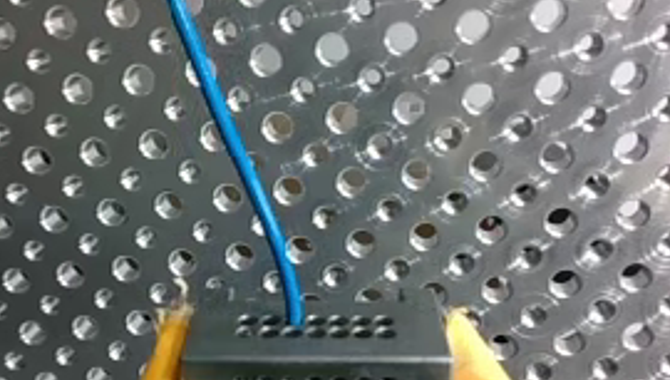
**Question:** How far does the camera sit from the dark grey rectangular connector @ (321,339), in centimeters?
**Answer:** 11.5cm.

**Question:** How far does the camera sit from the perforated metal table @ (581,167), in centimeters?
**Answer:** 22.2cm.

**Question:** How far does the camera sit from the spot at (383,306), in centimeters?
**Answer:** 12.4cm.

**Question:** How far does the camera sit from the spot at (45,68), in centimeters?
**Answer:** 23.2cm.

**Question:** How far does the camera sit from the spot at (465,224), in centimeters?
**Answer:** 23.0cm.

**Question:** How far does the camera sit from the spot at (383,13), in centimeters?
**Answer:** 21.6cm.

